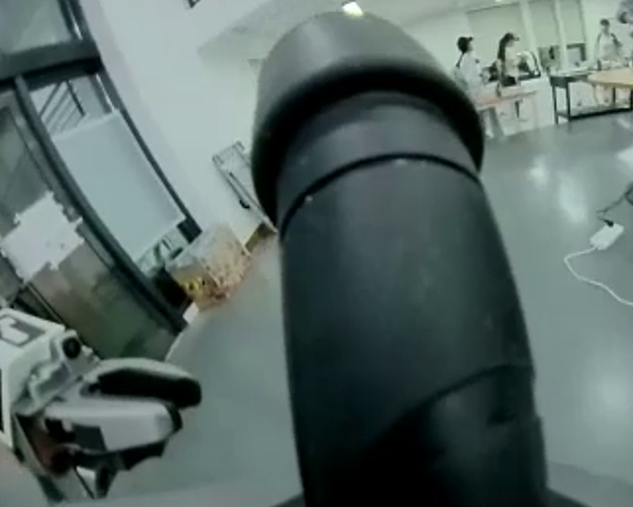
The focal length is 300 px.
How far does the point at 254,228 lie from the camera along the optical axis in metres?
3.812

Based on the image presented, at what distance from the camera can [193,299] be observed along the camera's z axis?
2930 millimetres

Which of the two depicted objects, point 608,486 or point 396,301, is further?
point 608,486

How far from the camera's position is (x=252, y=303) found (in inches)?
98.15

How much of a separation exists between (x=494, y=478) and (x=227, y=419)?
1757mm

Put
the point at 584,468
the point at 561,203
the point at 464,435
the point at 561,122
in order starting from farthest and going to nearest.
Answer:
the point at 561,122 > the point at 561,203 > the point at 584,468 > the point at 464,435

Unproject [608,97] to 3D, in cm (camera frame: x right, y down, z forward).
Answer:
(364.9, -241.9, 258.6)

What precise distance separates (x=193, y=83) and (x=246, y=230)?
5.994 feet

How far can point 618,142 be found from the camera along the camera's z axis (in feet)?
5.777

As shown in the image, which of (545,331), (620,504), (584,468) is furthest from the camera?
(545,331)

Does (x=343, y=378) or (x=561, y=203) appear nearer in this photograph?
(x=343, y=378)

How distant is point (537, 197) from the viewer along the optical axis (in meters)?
1.656

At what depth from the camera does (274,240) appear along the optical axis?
352.2 centimetres

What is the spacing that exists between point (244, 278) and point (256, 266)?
0.173 m

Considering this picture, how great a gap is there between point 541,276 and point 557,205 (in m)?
0.738

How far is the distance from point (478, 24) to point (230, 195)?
7609mm

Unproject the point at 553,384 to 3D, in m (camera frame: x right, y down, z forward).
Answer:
(0.756, 0.431, 0.702)

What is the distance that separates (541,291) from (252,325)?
74.32 inches

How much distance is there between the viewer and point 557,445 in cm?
55.2

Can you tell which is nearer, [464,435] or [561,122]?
[464,435]

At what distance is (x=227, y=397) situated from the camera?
1682mm

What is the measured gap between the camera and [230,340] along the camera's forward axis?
2193 mm

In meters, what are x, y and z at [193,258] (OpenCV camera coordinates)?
(-1.060, 0.026, 2.699)
